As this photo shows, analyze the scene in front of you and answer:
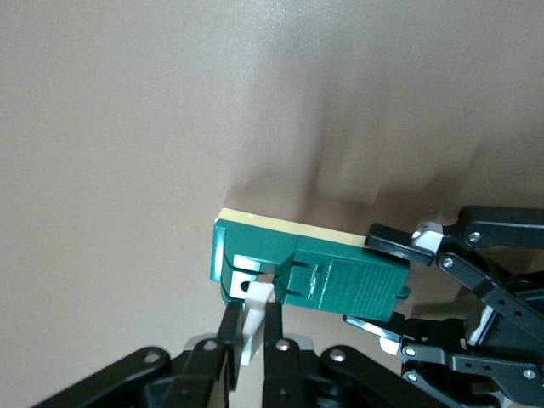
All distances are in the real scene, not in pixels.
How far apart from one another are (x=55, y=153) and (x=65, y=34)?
7.6cm

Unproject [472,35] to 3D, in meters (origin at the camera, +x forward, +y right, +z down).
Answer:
(0.162, 0.098, -0.084)

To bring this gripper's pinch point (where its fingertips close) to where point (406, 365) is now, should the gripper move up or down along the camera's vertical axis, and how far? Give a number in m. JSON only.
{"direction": "down", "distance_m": 0.044}

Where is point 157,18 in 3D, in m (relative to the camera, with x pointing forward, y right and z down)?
(0.178, -0.064, -0.102)

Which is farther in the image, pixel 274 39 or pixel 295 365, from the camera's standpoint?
pixel 274 39

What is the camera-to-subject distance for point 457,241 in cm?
17.1

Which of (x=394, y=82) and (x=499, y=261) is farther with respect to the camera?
(x=499, y=261)

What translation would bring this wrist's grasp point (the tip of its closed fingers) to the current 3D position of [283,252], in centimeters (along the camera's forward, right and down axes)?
(2.1, 1.6, -3.3)

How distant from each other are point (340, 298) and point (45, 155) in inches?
8.50

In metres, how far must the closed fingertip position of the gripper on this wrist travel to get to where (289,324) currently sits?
0.092

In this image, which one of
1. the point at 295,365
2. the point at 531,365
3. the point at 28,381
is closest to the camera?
the point at 295,365

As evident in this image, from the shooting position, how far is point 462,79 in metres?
0.170

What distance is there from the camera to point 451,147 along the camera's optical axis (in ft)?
0.603

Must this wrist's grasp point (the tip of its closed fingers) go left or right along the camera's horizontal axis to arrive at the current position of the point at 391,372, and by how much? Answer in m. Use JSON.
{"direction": "right", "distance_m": 0.047}

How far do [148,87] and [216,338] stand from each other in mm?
148

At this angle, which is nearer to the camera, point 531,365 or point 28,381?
point 531,365

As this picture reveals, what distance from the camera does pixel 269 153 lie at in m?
0.199

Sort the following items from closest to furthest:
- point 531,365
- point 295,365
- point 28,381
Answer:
1. point 295,365
2. point 531,365
3. point 28,381

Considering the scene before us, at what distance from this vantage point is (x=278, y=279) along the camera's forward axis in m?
0.183

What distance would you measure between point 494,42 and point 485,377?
0.631ft

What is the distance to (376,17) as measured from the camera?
164 mm

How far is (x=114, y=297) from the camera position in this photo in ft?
0.862

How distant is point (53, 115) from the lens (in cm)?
20.8

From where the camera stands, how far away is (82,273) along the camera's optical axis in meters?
0.257

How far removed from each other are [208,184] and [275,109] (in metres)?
0.065

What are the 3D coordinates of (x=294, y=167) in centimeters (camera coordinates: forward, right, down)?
(20.1, 1.2, -2.3)

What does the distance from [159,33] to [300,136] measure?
9.7cm
